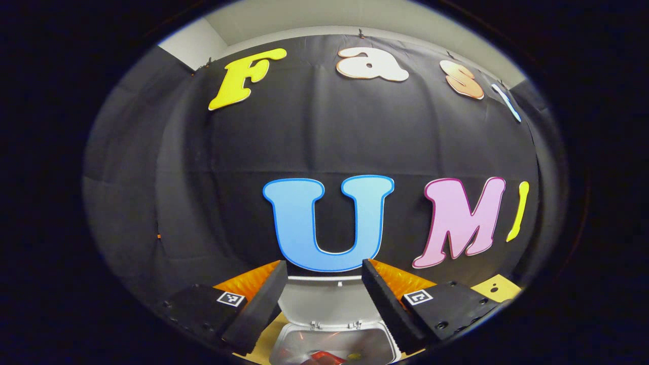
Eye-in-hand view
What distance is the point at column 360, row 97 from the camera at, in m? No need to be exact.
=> Roughly 0.38 metres.
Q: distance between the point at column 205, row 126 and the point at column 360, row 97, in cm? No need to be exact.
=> Straight line: 53 centimetres.
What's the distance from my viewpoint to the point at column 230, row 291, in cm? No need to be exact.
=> Depth: 7 centimetres.
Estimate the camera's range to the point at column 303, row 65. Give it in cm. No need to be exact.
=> I'd estimate 40 centimetres.
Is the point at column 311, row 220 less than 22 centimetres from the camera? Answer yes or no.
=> No
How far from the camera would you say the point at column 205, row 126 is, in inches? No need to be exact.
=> I'd say 17 inches.
